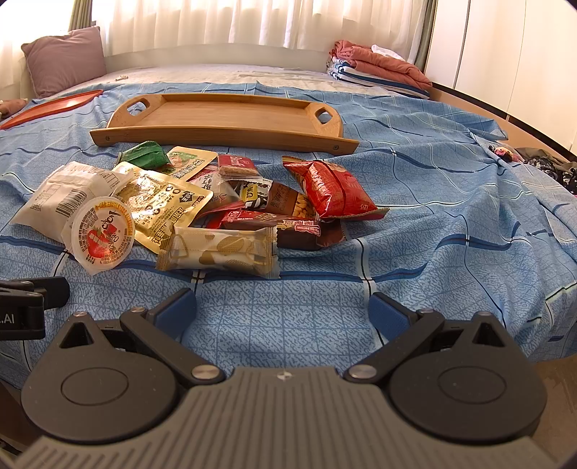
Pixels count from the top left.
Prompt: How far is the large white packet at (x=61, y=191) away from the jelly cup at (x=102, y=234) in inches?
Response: Roughly 2.9 inches

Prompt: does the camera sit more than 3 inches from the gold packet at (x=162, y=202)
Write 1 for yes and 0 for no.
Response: 1

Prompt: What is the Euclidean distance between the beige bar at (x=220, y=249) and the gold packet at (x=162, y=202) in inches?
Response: Roughly 2.7 inches

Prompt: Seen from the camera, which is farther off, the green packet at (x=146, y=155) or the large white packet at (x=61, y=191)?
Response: The green packet

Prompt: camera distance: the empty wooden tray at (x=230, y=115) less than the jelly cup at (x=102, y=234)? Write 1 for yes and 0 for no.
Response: 0

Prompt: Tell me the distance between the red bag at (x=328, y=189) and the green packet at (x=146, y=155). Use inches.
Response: Roughly 7.2 inches

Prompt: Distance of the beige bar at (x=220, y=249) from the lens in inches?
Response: Roughly 6.1 inches

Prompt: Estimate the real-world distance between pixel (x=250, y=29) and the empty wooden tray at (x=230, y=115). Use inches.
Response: Roughly 53.2 inches

